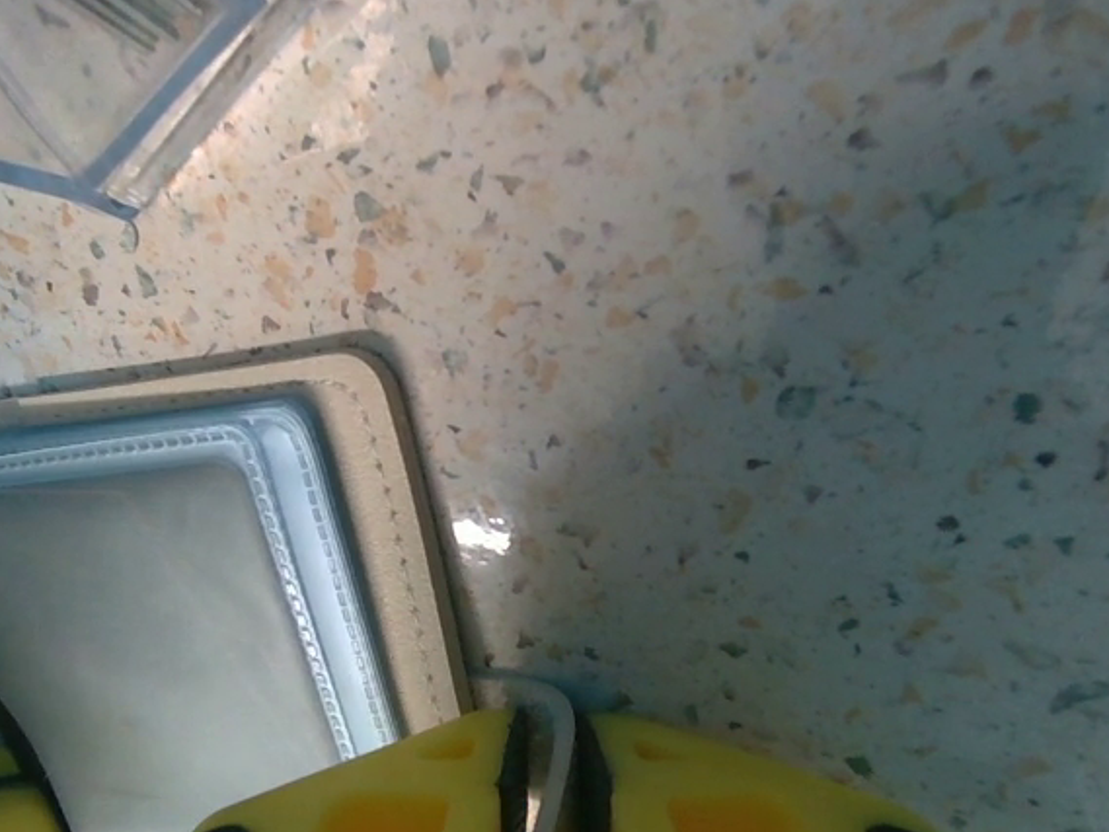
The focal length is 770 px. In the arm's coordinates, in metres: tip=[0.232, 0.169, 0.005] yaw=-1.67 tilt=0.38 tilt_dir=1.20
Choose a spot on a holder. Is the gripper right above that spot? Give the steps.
Holder: at (406, 515)
Going straight down, the gripper lands at: (552, 747)
Offset right in the picture ≈ -0.016 m
Offset up in the picture ≈ 0.031 m
Picture right, in the arm's axes = (cos(yaw), sin(yaw)) = (cos(-1.67), sin(-1.67)) = (-0.099, -0.995)
Picture up, in the arm's axes = (-sin(yaw), cos(yaw)) = (0.995, -0.099)
Move = offset right × picture right + offset up × picture up = -0.016 × (-0.099, -0.995) + 0.031 × (0.995, -0.099) = (0.032, 0.013) m
Target = tip + move = (0.232, 0.169) + (0.032, 0.013) = (0.264, 0.182) m
Distance to move = √(0.032² + 0.013²) = 0.035 m
Lined up (within 0.02 m)? 0.035 ≥ 0.02, so no
